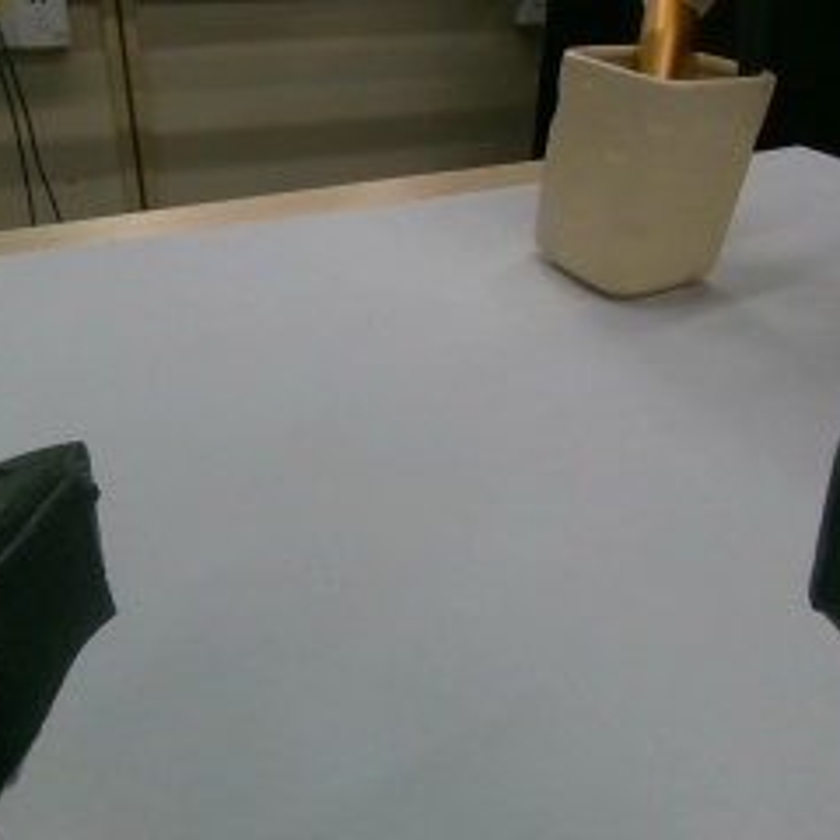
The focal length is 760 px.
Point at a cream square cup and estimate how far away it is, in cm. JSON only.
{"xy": [652, 138], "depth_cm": 34.4}
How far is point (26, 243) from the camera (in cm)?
46.6
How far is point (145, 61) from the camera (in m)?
1.380
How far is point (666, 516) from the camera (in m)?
0.261
